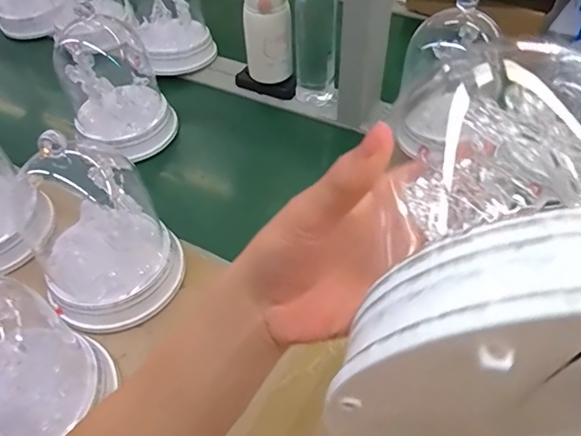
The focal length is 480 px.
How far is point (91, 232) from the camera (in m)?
0.422
